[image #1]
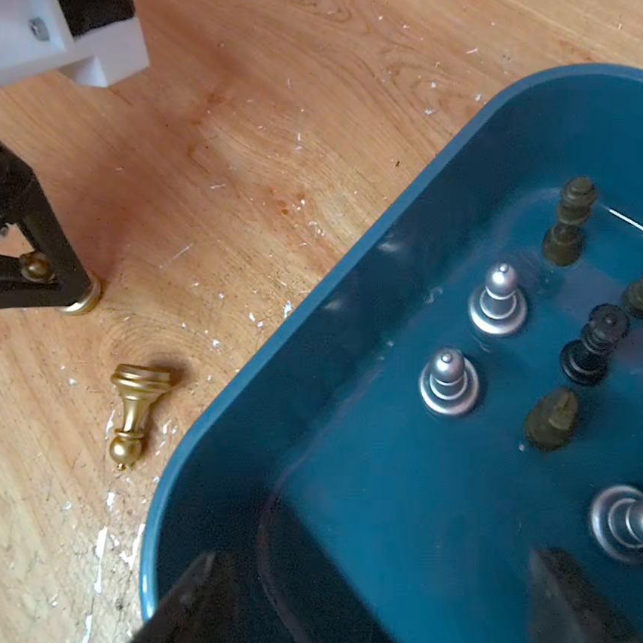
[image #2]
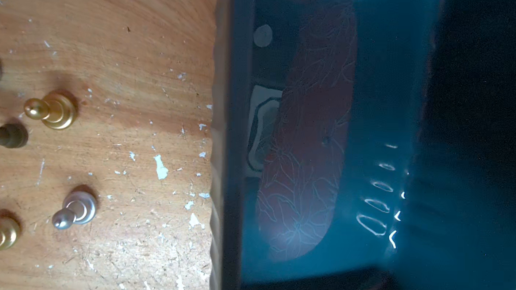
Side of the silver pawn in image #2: left.
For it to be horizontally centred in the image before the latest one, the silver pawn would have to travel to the left.
